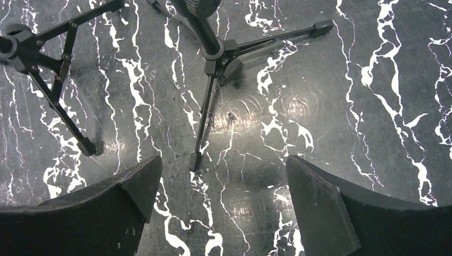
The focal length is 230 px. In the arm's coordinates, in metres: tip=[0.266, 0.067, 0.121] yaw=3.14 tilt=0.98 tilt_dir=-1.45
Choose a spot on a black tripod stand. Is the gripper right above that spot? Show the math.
Black tripod stand: pixel (21, 44)
Going straight down, the gripper lands at: (235, 155)
Offset right in the image ~ -0.198 m
Offset up in the image ~ 0.109 m
Image right, in the arm's axes = (cos(yaw), sin(yaw)) = (cos(3.14), sin(3.14)) = (-1.000, 0.002)
Image up, in the arm's axes = (-sin(yaw), cos(yaw)) = (-0.002, -1.000)
Move = offset right * image right + offset up * image up = -0.198 * (-1.000, 0.002) + 0.109 * (-0.002, -1.000) = (0.198, -0.109) m
Goal = tip + move = (0.266, 0.067) + (0.198, -0.109) = (0.464, -0.042) m
Distance to move = sqrt(0.198**2 + (-0.109)**2) = 0.226 m
Lined up (within 0.02 m)? 0.226 >= 0.02, so no
